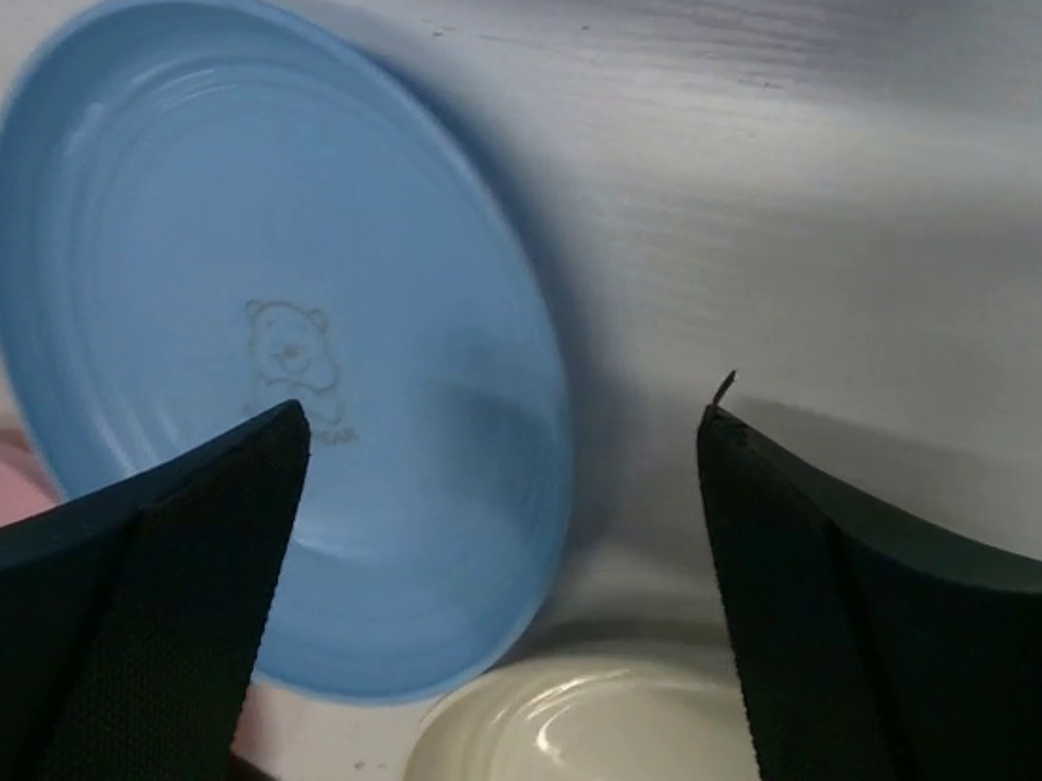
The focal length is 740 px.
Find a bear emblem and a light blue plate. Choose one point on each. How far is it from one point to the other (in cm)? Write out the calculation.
Bear emblem: at (294, 364), depth ≈ 21.7 cm
Light blue plate: at (235, 224), depth ≈ 20.8 cm
Difference in the image plane ≈ 4.2 cm
Depth difference = 21.7 − 20.8 = 0.9 cm
Total distance = √(difference in the image plane² + depth difference²) = √(4.2² + 0.9²) = 4.3 cm
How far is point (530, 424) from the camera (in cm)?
18.3
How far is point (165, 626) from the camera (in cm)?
8.9
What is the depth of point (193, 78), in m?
0.189
